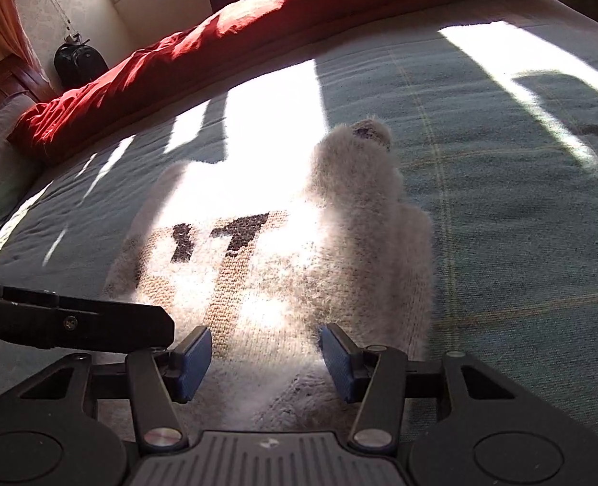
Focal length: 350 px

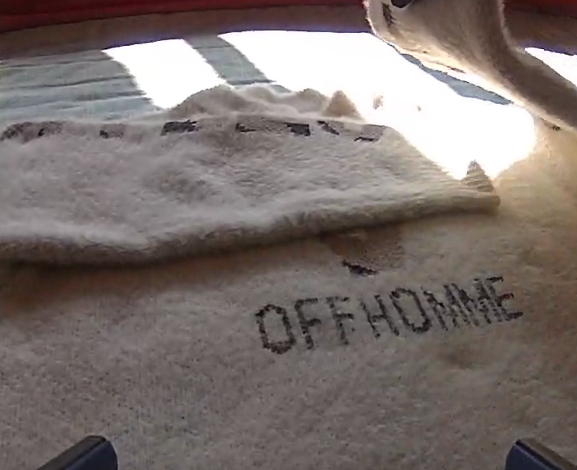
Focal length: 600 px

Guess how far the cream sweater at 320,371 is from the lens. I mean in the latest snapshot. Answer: about 284 millimeters
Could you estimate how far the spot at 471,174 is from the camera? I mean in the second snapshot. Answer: about 430 millimeters
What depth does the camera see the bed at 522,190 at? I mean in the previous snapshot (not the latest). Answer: about 235 millimeters
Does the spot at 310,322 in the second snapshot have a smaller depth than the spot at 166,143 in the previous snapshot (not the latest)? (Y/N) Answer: Y
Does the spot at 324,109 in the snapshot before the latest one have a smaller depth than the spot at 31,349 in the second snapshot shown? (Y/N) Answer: N
